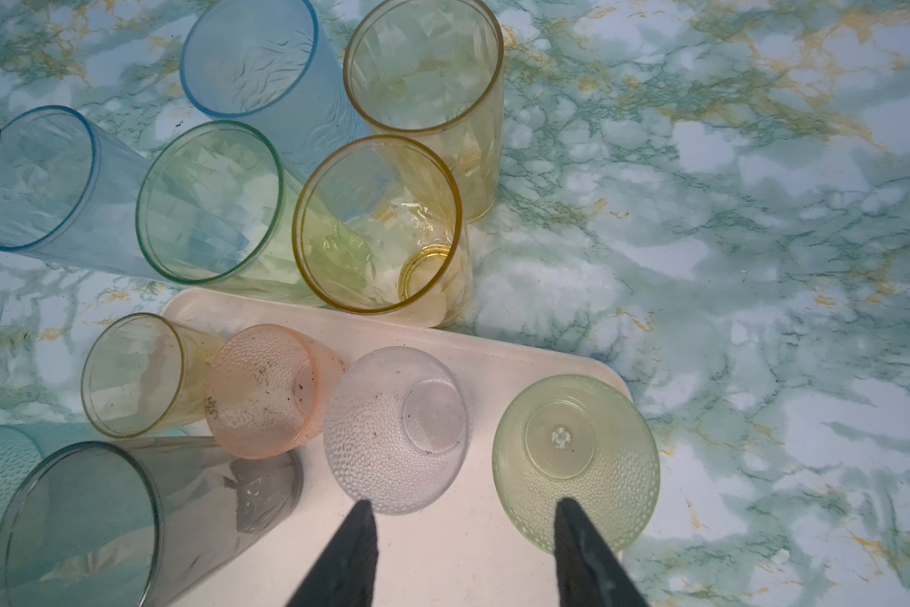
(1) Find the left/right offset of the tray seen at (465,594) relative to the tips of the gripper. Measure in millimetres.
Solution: 3 mm right.
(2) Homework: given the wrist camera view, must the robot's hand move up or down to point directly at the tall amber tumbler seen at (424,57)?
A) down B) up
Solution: B
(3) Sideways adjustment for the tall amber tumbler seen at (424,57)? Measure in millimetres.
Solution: 19 mm left.
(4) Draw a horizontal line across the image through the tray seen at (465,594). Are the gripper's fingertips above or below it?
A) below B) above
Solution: B
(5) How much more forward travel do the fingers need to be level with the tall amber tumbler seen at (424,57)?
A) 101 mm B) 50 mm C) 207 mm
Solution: C
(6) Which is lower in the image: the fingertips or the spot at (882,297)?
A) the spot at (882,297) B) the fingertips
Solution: B
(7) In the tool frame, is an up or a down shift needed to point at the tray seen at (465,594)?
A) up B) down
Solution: B
